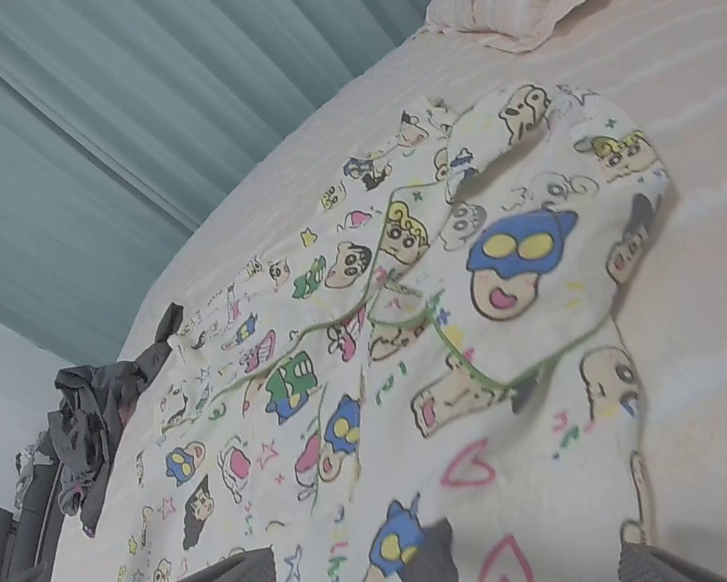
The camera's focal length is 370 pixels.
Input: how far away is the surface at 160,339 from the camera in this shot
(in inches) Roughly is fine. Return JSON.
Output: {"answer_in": 26}
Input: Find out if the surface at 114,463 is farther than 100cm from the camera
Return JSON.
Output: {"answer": false}
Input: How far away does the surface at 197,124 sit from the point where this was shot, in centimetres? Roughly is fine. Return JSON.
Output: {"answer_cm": 156}
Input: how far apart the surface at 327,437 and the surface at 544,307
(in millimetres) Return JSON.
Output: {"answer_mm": 148}
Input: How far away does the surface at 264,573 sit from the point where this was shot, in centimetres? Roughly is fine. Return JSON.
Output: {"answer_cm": 8}
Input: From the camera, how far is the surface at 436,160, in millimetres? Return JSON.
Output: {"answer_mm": 305}
